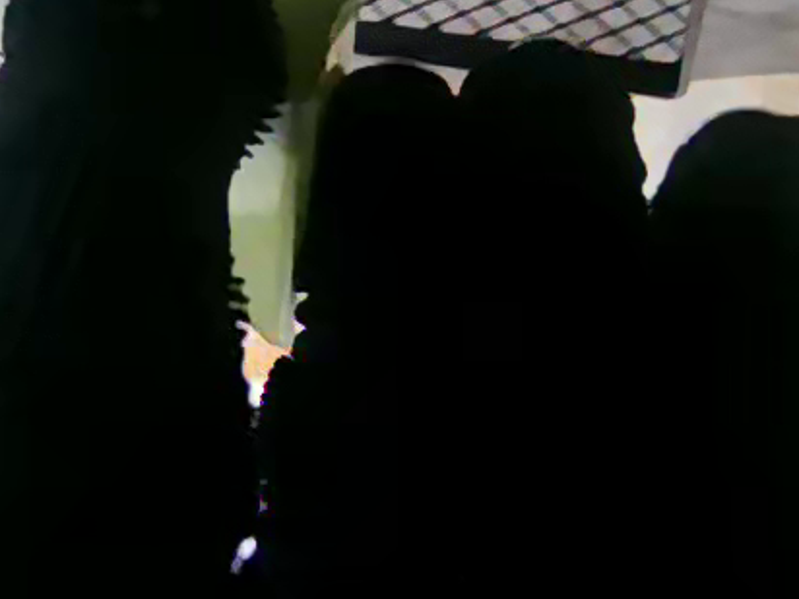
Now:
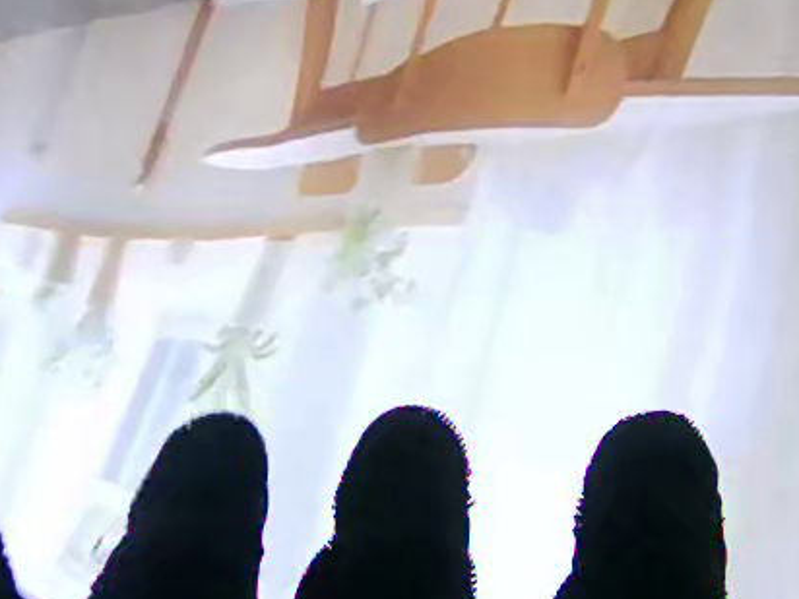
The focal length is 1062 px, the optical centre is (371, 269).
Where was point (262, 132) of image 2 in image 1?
hidden
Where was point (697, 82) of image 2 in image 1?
hidden
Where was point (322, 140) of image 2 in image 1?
hidden
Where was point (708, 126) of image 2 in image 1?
hidden
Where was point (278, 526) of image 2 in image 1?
out of view
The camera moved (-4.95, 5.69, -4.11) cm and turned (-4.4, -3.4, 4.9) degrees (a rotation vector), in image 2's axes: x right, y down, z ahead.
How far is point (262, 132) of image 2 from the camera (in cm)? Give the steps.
Same point in image 1: hidden, so can't triangulate
Estimated depth ≈ 67.1 cm
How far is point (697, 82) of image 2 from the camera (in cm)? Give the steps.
Same point in image 1: hidden, so can't triangulate
Estimated depth ≈ 43.8 cm
